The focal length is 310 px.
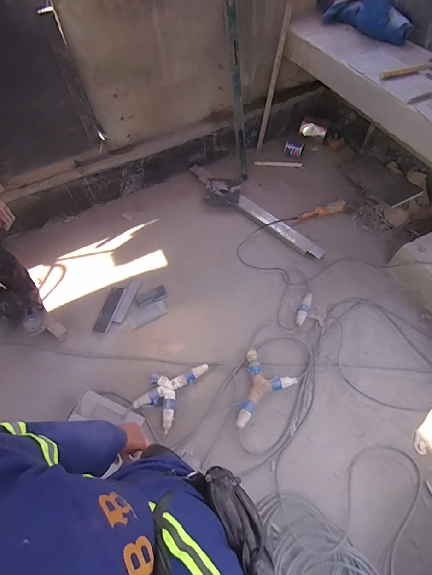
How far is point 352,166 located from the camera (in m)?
2.10

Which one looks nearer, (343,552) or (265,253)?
(343,552)

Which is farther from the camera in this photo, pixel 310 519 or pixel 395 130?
pixel 395 130

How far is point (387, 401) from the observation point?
1.40 meters

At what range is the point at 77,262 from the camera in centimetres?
186.1

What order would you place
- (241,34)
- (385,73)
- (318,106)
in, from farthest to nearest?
(318,106), (241,34), (385,73)

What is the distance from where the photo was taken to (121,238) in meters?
1.94

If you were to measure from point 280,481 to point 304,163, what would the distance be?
1.95 metres

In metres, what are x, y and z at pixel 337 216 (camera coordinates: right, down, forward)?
(0.753, -0.438, 1.919)

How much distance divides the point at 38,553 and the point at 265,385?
1.29 meters

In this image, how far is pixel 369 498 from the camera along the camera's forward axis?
1222mm

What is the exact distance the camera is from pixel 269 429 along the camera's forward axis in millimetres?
1371

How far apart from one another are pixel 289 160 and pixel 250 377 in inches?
62.31

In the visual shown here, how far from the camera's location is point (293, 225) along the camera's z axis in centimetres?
194.3

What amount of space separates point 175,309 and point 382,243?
1287 mm

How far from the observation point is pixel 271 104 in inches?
82.05

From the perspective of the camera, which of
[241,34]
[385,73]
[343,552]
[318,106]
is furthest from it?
[318,106]

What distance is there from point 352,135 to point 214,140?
3.158ft

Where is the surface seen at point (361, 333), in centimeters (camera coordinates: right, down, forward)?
(73.4, 23.4, 156.3)

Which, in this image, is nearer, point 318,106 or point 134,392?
point 134,392

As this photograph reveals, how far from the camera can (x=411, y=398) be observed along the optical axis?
54.95 inches

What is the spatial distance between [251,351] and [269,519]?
67.0 cm

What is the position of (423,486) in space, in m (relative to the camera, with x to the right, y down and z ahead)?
(0.825, 0.794, 1.234)
